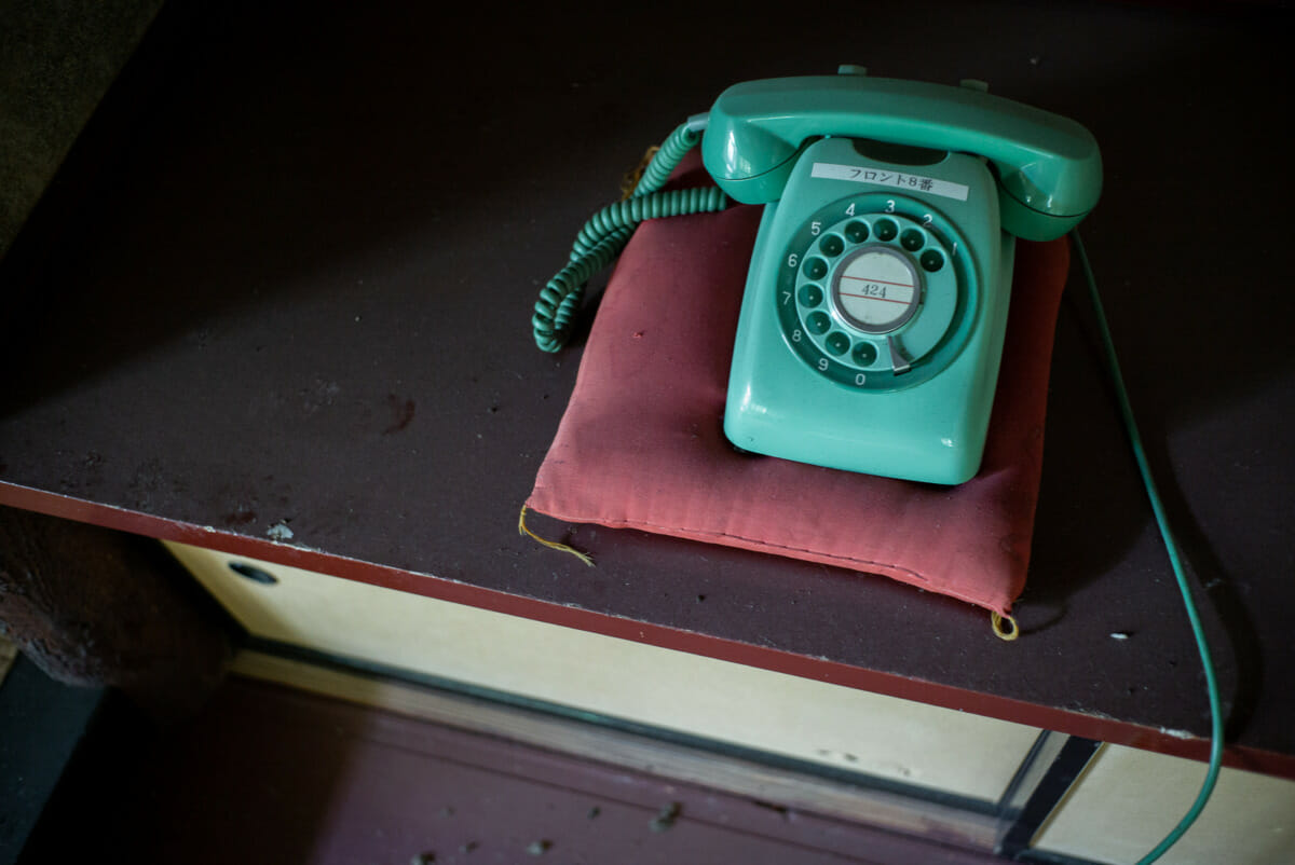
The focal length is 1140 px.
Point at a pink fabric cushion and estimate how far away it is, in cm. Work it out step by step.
Position in the image: (772, 502)
Edge pixels: (577, 376), (1036, 494)
Apparent span = sqrt((1036 - 577)**2 + (494 - 376)**2) = 474 px
True span ~ 27.5 cm
Depth = focal length * true span / apparent span = 1140 * 27.5 / 474 = 66.1 cm
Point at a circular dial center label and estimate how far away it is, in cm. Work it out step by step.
Position in the image: (876, 289)
Edge pixels: (833, 282), (921, 297)
Apparent span = sqrt((921 - 833)**2 + (297 - 282)**2) = 89 px
True span ~ 4.9 cm
Depth = focal length * true span / apparent span = 1140 * 4.9 / 89 = 62.8 cm
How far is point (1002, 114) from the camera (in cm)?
62.6
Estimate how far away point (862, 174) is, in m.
0.64
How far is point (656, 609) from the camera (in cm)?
66.4
